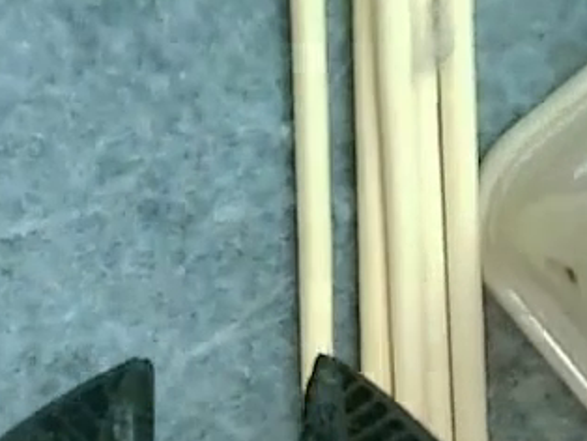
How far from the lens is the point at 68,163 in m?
0.141

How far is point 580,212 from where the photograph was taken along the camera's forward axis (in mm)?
123

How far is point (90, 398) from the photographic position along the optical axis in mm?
112

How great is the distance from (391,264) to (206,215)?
33 mm

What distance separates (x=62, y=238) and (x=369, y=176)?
5.4cm

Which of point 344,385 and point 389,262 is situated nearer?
point 344,385

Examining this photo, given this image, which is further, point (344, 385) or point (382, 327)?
point (382, 327)

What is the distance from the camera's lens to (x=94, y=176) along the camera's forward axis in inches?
5.60

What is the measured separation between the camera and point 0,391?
14.5 cm

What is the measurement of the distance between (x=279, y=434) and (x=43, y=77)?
0.076 m

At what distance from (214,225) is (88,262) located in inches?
0.90

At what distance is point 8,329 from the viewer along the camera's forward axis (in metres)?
0.144

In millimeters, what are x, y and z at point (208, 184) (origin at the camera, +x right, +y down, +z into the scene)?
(-15, -6, 145)

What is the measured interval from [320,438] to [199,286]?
1.77 inches

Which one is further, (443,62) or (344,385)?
(443,62)

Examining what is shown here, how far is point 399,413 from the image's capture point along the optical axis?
115 mm

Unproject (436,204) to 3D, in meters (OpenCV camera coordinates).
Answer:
(0.025, -0.003, 0.150)

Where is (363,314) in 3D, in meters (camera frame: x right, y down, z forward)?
(0.012, 0.017, 0.150)

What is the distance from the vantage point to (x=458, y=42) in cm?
14.5

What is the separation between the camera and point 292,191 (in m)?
0.148

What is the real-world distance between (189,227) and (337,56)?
0.039m
